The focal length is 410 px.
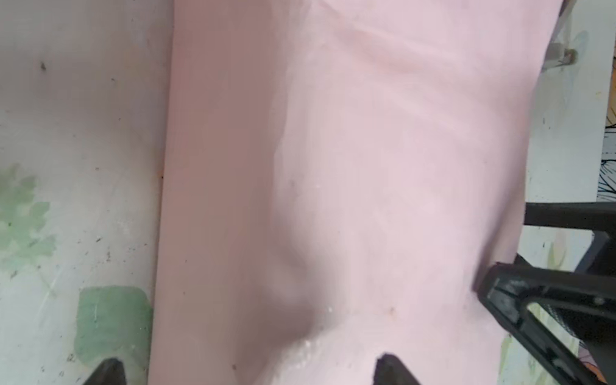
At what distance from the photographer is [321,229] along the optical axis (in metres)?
0.106

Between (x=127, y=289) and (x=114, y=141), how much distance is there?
0.054 meters

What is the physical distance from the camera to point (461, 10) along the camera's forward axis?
12.5cm

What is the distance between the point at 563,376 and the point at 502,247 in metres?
0.043

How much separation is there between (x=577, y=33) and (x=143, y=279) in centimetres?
49.6

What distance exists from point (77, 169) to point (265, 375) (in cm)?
9.0

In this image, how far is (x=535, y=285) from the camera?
157mm

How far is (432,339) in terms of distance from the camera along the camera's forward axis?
0.152 meters

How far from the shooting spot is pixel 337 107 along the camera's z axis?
0.099 metres

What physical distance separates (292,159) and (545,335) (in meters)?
0.119

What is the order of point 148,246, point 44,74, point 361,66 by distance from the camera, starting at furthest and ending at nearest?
point 148,246 → point 44,74 → point 361,66

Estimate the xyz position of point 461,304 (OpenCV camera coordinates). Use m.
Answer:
(0.054, 0.037, 0.163)

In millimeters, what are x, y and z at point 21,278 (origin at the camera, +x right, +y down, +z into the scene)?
(-96, 27, 128)

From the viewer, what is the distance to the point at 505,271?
0.526ft

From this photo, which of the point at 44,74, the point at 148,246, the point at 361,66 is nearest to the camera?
the point at 361,66

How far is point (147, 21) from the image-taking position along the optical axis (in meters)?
0.142

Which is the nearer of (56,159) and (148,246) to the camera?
(56,159)

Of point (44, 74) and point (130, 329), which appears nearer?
point (44, 74)

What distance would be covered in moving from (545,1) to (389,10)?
96 mm

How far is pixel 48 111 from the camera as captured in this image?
0.407 ft

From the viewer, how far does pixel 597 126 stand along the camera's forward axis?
0.549 m

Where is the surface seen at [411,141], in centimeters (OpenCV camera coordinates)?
(2.8, -1.4, 12.2)

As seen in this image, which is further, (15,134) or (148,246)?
(148,246)
